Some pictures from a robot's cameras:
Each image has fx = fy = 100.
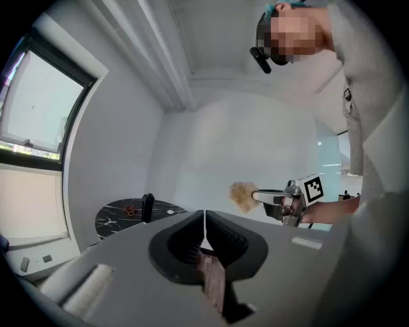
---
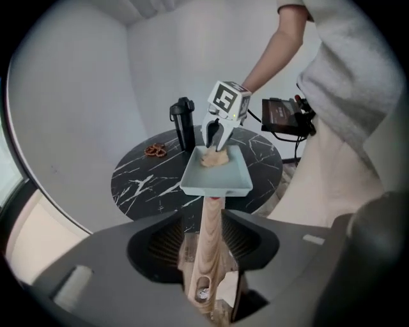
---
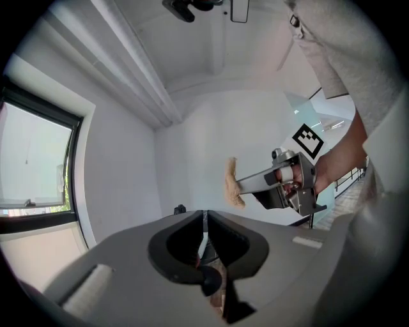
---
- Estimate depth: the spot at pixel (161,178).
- 54.1 in.
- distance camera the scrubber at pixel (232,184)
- 5.9 in.
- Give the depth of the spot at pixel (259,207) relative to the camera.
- 45.7 in.
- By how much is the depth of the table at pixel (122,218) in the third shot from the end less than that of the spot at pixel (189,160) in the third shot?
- 32.9 in.
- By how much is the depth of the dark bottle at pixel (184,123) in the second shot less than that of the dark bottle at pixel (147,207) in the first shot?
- 9.4 in.
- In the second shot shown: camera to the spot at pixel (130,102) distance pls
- 27.9 in.
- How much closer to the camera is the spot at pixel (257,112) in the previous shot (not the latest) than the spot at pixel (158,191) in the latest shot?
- 18.7 in.
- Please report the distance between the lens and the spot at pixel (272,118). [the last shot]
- 49.4 in.
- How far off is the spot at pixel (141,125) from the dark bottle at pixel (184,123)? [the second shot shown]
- 33.7 in.
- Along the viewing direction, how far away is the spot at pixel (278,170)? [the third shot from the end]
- 39.4 in.
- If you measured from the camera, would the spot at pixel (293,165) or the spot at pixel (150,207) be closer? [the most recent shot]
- The spot at pixel (293,165).
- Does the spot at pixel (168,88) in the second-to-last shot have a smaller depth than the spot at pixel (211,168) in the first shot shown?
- Yes.
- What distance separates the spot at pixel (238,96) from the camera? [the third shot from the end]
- 48.5 in.
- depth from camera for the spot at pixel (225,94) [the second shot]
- 7.3 in.
